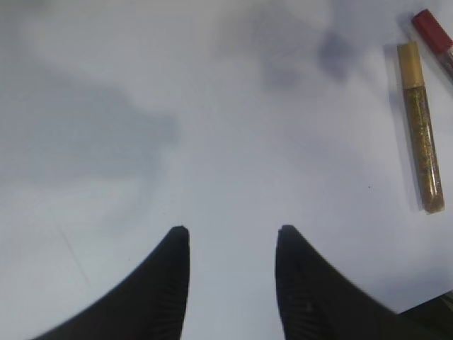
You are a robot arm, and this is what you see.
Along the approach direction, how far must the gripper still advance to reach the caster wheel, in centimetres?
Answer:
No caster wheel in view.
